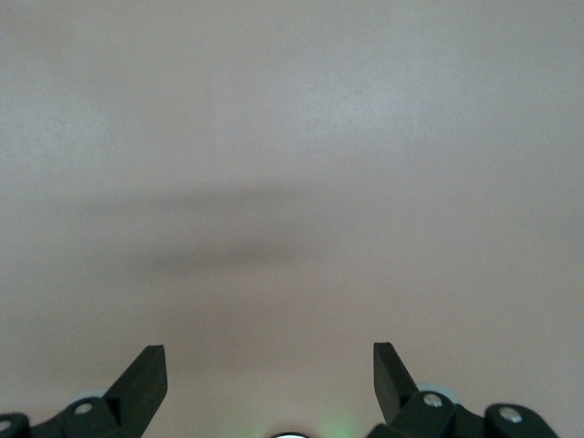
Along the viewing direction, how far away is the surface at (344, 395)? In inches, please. 26.6
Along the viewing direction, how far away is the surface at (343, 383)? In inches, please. 26.4
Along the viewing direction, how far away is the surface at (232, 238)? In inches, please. 25.0
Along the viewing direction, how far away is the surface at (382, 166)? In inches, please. 23.7
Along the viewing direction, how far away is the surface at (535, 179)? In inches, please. 23.5
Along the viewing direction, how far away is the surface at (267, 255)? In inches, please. 25.1
